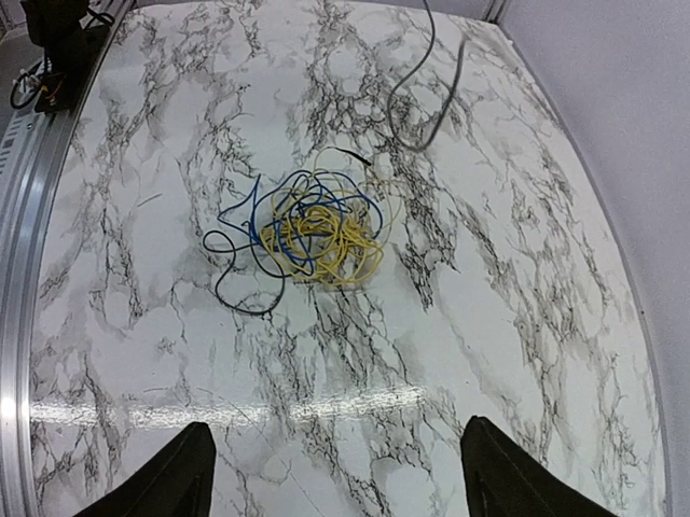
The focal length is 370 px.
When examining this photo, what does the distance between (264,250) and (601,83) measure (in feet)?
1.795

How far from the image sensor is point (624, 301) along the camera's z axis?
38.4 cm

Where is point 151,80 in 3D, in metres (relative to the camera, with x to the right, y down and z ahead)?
(-0.243, -0.231, 0.411)

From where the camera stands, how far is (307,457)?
0.892 feet

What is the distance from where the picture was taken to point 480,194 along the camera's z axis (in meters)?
0.407

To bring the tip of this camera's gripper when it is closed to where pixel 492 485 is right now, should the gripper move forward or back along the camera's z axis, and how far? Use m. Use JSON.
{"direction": "back", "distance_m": 0.018}

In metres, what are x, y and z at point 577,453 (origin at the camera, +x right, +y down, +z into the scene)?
(0.255, 0.210, 0.297)

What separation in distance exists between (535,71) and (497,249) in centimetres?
42.0

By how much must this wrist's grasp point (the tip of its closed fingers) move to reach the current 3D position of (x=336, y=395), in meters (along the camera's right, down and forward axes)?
(0.000, 0.066, 0.203)

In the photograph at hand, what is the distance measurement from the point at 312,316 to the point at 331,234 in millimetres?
82

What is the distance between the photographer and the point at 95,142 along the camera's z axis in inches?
14.21

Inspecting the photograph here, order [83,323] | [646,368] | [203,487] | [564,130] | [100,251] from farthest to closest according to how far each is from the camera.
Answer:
[564,130] > [646,368] > [100,251] > [83,323] > [203,487]

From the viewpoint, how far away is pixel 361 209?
1.225 ft

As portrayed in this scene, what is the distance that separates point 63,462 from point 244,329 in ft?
0.703

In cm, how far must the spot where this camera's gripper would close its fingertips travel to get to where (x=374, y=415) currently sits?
21.9

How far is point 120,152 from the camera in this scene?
0.360 metres

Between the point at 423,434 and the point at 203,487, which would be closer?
the point at 203,487

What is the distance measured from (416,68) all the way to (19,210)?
0.554m

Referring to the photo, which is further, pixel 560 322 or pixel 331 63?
pixel 331 63

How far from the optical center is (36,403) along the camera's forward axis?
24.3cm

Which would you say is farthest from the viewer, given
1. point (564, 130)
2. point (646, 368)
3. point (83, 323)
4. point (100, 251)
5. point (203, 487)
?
point (564, 130)

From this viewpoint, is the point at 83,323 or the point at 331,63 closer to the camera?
the point at 83,323

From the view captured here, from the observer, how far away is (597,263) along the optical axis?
0.400 meters

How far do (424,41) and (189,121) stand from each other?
39.4 cm

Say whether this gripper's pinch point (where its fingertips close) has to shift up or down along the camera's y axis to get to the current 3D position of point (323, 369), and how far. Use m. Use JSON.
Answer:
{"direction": "down", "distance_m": 0.045}

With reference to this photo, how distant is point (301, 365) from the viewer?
303 mm

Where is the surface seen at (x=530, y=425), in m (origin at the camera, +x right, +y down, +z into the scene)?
(0.192, 0.168, 0.305)
